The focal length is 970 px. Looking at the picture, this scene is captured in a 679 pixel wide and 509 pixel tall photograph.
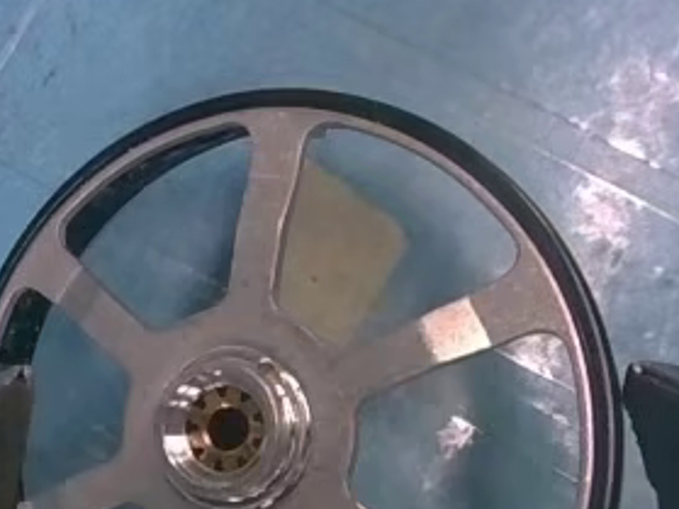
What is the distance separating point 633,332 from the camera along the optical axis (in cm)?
14.3

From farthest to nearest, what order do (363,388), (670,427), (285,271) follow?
(285,271) > (363,388) > (670,427)

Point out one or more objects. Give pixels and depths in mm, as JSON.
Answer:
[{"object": "spoked rotor", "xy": [298, 444], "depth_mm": 115}]

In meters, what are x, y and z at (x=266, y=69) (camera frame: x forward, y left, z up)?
(0.153, 0.012, 0.029)

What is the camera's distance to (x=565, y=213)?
0.480 feet

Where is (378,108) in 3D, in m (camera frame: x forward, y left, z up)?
(0.128, -0.005, 0.019)

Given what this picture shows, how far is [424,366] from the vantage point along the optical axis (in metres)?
0.118

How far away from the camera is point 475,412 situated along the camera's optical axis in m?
0.139

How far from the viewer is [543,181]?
147mm

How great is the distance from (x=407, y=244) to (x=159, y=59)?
50 mm

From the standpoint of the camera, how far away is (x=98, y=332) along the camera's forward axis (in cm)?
12.2

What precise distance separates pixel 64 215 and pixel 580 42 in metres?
0.082

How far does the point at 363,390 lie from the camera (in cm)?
11.7

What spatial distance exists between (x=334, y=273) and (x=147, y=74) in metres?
0.045

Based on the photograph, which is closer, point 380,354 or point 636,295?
point 380,354

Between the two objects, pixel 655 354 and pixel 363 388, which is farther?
pixel 655 354

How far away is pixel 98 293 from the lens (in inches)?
4.88

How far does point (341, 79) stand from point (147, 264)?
0.042m
